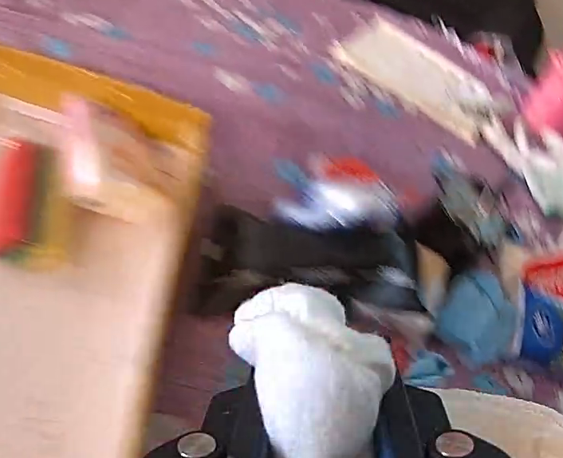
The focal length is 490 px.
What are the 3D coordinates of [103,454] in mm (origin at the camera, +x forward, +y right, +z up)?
(184, -78, -95)

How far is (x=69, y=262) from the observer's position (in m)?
0.24

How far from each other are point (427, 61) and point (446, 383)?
48.3 cm

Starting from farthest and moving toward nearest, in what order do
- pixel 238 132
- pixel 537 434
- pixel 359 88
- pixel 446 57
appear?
1. pixel 446 57
2. pixel 359 88
3. pixel 238 132
4. pixel 537 434

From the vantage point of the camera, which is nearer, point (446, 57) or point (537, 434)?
point (537, 434)

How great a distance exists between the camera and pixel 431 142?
0.48 metres

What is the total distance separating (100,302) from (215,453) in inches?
6.86

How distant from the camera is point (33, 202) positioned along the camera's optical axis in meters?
0.23

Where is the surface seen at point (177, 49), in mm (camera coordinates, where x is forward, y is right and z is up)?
(429, -99, 166)

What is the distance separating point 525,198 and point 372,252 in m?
0.30

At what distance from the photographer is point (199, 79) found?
0.39 metres

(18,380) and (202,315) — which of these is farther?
(202,315)

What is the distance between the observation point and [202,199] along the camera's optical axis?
311 millimetres

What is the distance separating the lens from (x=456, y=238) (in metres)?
0.31

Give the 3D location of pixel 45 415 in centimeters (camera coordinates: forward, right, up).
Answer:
(18.5, -10.4, -8.0)

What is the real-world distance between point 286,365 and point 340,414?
0.01m

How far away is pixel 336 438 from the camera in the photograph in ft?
0.28

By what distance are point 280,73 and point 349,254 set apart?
264 millimetres

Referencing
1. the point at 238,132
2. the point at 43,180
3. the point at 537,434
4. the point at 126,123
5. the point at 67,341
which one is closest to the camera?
the point at 537,434

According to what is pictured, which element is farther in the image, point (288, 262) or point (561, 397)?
point (561, 397)

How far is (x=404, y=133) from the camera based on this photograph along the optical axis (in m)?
0.47

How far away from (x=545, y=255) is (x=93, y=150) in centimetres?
32.3

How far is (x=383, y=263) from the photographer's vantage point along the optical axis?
0.853 feet
